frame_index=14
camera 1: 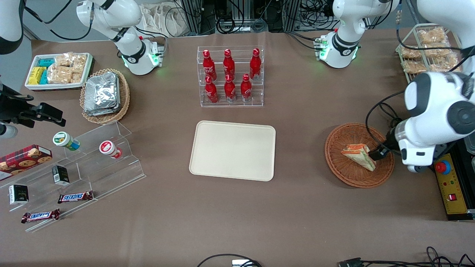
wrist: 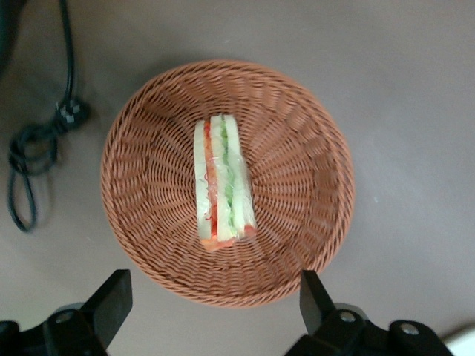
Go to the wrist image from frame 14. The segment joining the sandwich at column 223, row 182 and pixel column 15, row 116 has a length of thirty-three centimetres.
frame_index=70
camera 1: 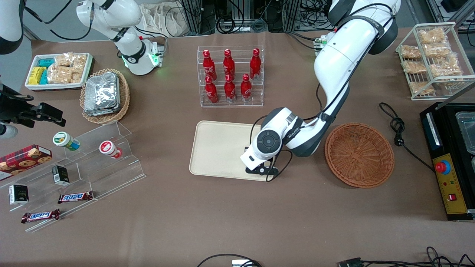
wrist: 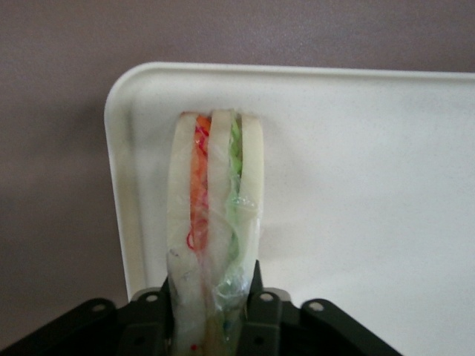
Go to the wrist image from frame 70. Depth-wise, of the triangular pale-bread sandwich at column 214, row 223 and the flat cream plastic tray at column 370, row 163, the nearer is the triangular pale-bread sandwich.
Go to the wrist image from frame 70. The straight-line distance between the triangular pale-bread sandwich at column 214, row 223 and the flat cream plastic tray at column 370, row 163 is thirteen centimetres.
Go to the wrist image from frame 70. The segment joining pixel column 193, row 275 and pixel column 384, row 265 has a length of seventeen centimetres.
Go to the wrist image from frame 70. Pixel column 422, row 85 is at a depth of eighteen centimetres.
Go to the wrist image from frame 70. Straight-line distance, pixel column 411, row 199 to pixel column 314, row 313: fourteen centimetres.
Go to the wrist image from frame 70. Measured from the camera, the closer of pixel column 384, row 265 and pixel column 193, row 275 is pixel column 193, row 275.
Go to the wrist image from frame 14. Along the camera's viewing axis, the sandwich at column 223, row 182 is twenty-eight centimetres out.
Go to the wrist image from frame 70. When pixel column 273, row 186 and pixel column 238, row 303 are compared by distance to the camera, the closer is pixel column 238, row 303.
